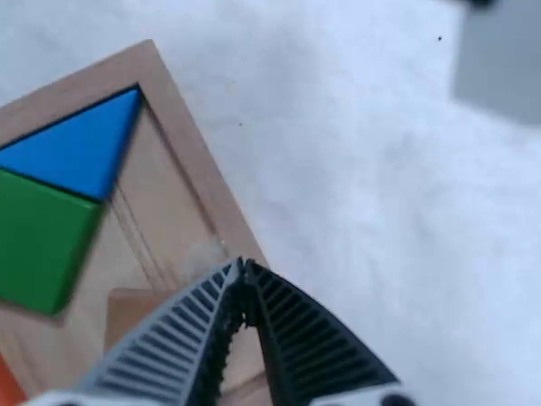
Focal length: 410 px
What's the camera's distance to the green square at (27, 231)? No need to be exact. ~0.12 meters.
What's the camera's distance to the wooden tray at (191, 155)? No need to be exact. ~0.14 meters.
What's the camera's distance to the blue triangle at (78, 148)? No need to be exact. ~0.13 meters.
